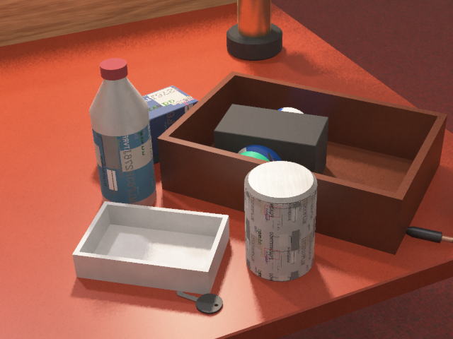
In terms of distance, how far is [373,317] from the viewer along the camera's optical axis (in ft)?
5.823

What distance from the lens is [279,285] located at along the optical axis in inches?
30.60

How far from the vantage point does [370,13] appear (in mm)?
3364

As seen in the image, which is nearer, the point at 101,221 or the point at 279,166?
the point at 279,166

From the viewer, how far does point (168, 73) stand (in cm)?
120.4

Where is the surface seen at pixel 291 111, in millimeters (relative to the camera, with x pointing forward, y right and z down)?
(955, 85, -75)

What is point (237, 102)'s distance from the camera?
1048 mm

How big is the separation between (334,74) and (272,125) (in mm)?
319

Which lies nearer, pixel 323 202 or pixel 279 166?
pixel 279 166

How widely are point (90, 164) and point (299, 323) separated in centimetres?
37.9

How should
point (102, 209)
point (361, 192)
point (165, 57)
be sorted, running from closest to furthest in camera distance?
point (361, 192) < point (102, 209) < point (165, 57)

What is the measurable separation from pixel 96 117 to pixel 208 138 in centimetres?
20.8

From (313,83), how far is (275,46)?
11.6 cm

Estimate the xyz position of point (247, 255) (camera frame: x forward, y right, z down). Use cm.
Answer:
(79.0, 2.2, 9.2)

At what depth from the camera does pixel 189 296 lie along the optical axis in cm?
76.3

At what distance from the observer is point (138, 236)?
2.783 feet

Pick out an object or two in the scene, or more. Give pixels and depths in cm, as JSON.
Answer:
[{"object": "can", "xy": [279, 220], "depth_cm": 73.2}, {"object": "tray", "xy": [153, 244], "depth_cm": 83.5}]

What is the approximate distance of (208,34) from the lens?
1331 mm
